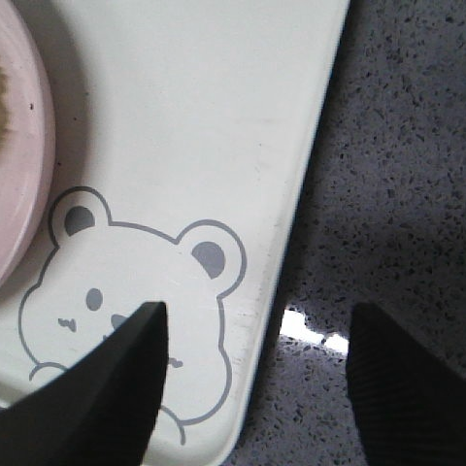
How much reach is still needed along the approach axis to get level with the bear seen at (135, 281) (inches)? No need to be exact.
4 in.
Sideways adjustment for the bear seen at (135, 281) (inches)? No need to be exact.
2 in left.
